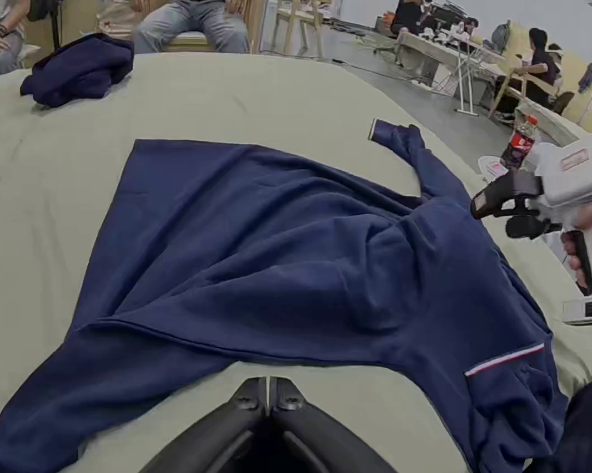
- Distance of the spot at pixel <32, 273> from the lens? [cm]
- 23.8 cm
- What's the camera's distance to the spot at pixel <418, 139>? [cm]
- 58.9 cm
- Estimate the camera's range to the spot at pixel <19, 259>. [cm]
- 24.3 cm
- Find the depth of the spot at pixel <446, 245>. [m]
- 0.308 m
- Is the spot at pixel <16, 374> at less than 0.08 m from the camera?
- No
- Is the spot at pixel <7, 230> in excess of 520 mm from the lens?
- No
